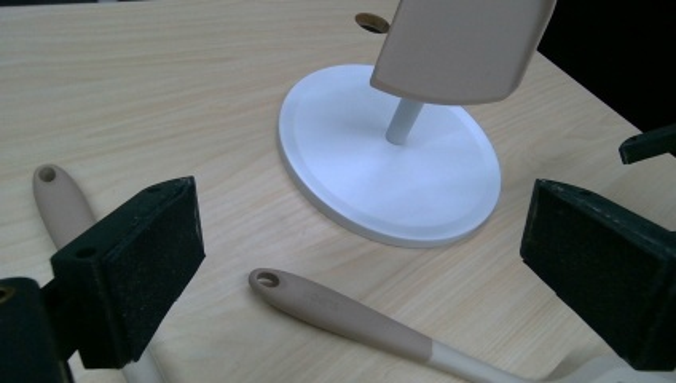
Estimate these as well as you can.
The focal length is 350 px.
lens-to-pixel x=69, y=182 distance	21 cm
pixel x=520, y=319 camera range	25 cm
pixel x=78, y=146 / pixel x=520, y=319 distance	34 cm
